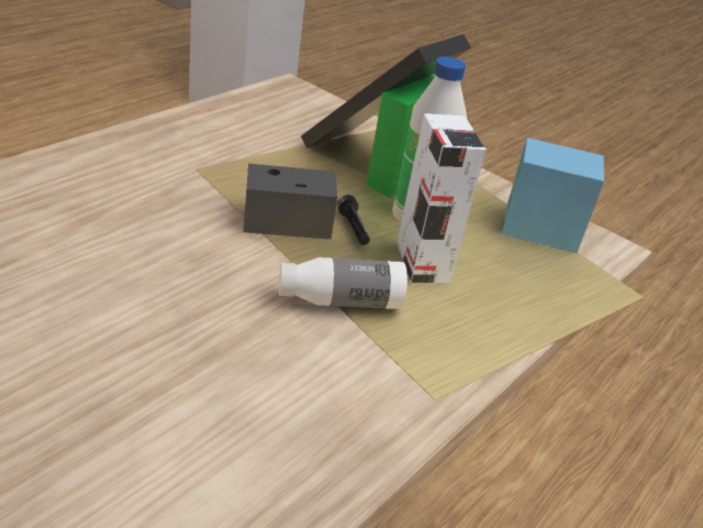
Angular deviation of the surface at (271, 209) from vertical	0 degrees
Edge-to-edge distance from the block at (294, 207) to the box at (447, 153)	0.07 m
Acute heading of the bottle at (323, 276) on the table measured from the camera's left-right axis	6 degrees
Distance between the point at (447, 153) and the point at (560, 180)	0.19 m
